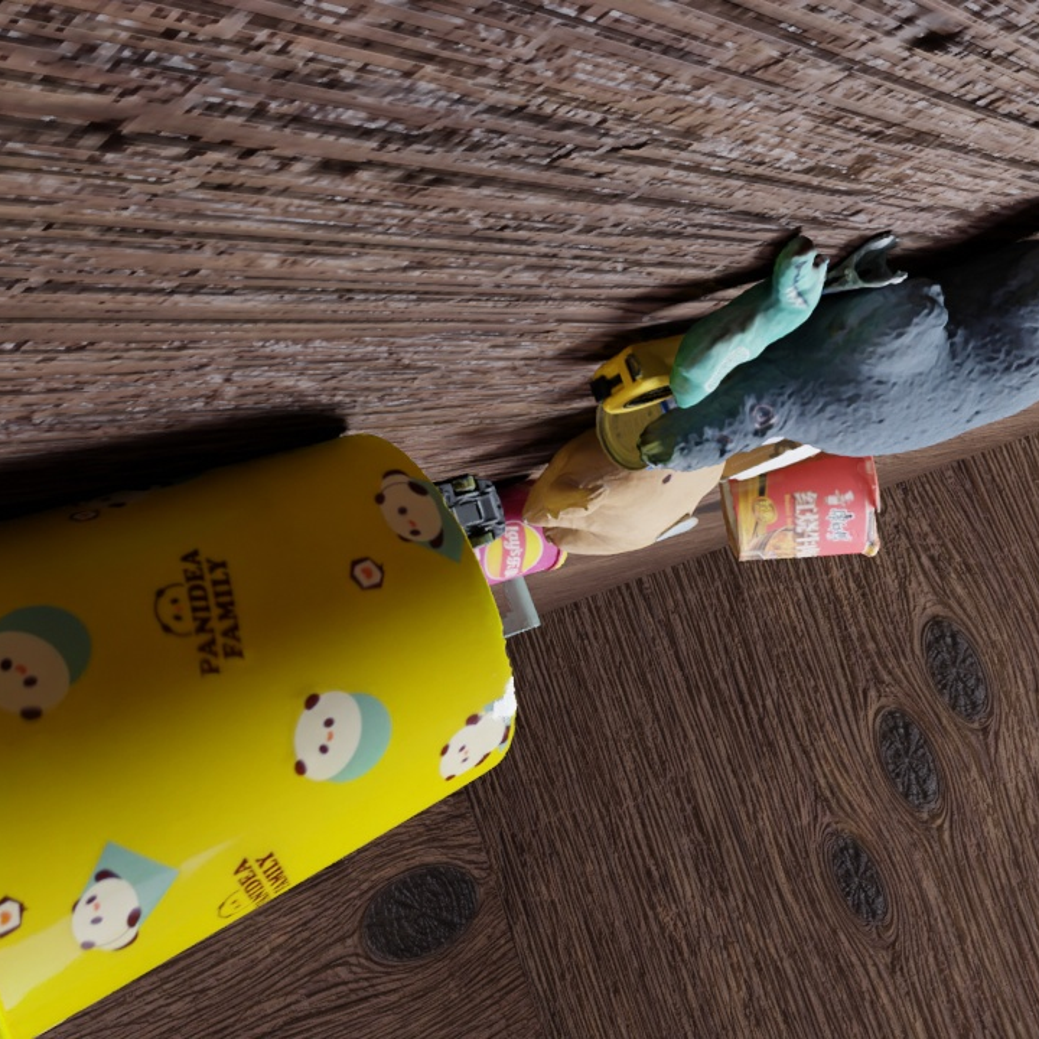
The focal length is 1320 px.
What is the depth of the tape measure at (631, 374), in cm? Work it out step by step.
Edge pixels: (591, 387), (674, 359)
Physical size ≈ 4.4 cm
Apparent size = √((674 - 591)² + (387 - 359)²) = 88 px
Distance from the camera = focal length × physical size / apparent size = 1320 × 4.4 / 88 = 66.0 cm
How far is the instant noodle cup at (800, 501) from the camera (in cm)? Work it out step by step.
Edge pixels: (723, 509), (880, 504)
Physical size ≈ 12.6 cm
Apparent size = √((880 - 723)² + (509 - 504)²) = 157 px
Distance from the camera = focal length × physical size / apparent size = 1320 × 12.6 / 157 = 105.9 cm
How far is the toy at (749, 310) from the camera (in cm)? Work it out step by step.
Edge pixels: (672, 397), (827, 258)
Physical size ≈ 9.6 cm
Apparent size = √((827 - 672)² + (397 - 258)²) = 208 px
Distance from the camera = focal length × physical size / apparent size = 1320 × 9.6 / 208 = 60.9 cm
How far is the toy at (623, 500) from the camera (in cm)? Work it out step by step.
Edge pixels: (530, 488), (715, 488)
Physical size ≈ 12.1 cm
Apparent size = 715 - 530 = 185 px
Distance from the camera = focal length × physical size / apparent size = 1320 × 12.1 / 185 = 86.3 cm
